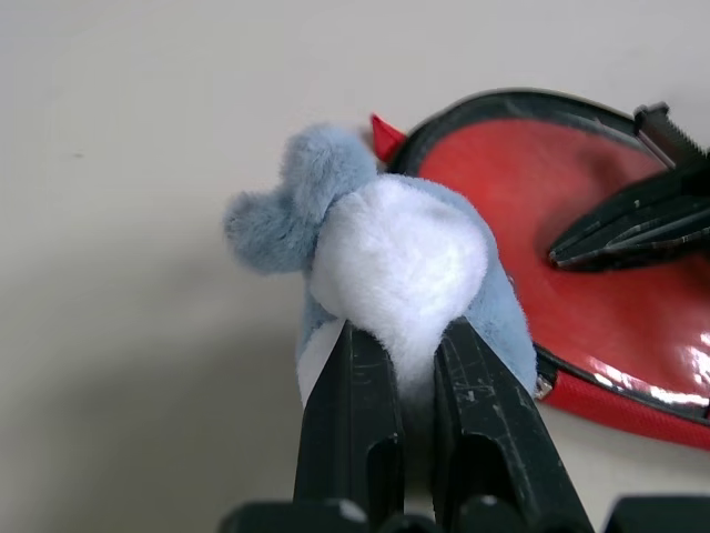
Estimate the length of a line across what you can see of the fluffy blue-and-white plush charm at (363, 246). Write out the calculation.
Physical size ≈ 5.5 cm
Edges: (308, 127), (432, 394)
Size in pixels = √((432 − 308)² + (394 − 127)²) = 294 px
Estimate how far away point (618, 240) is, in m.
0.166
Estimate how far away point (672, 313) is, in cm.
17.3
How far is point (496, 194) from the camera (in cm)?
20.1
